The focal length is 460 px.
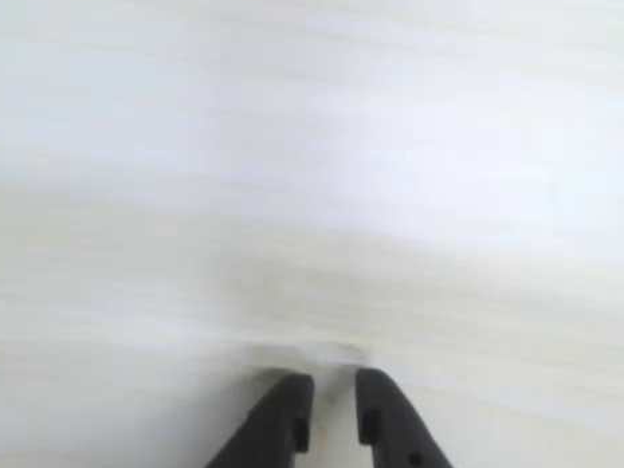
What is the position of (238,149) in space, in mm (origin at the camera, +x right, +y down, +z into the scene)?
(-19, -21, 117)

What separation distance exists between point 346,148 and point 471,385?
0.07m

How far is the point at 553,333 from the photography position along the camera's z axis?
125 millimetres

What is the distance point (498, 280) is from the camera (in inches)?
4.87

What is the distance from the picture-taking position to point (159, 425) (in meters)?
0.11

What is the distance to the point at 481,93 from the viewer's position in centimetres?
12.4

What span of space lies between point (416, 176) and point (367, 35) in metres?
0.04

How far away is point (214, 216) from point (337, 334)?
0.142ft

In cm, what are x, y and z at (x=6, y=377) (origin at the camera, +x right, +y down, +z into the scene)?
(-7.7, 3.6, 11.0)

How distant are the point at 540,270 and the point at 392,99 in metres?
0.06

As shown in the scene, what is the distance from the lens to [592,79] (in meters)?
0.13

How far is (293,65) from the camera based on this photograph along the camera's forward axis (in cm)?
11.9

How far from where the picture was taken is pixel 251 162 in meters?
0.12

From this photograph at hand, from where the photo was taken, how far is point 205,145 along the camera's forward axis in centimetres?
11.6

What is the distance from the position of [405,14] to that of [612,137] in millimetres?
61

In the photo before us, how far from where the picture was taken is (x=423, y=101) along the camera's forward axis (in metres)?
0.12

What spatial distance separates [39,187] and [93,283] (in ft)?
0.09

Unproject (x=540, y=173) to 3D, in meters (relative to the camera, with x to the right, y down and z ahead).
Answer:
(0.057, -0.015, 0.125)
